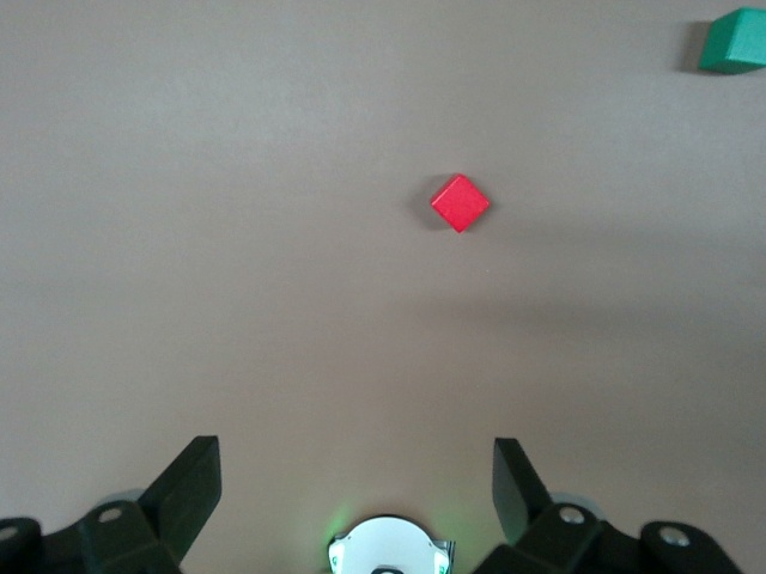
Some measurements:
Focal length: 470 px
| the red cube at pixel (461,203) sideways correction (mm; use signs: + is left) | -95 |
| fingers to the red cube at pixel (461,203) forward along the gripper's axis (mm) | 381 |
